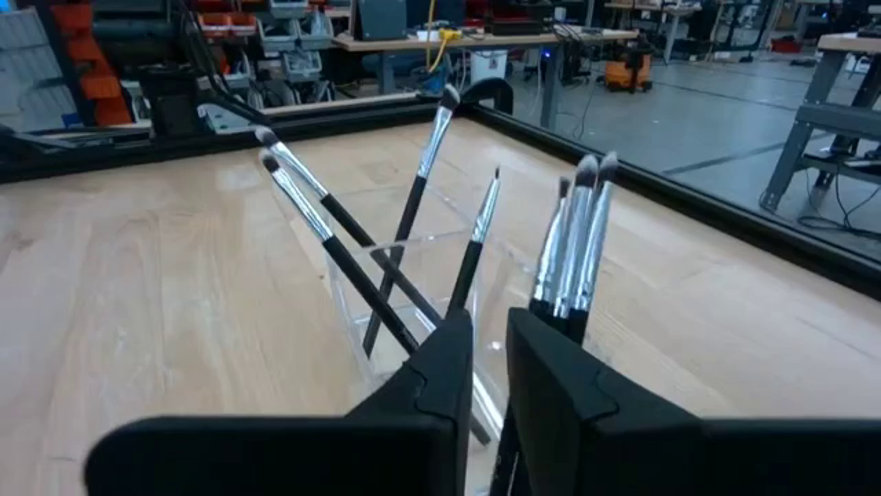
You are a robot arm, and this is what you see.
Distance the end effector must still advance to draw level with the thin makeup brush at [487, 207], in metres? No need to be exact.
0.09

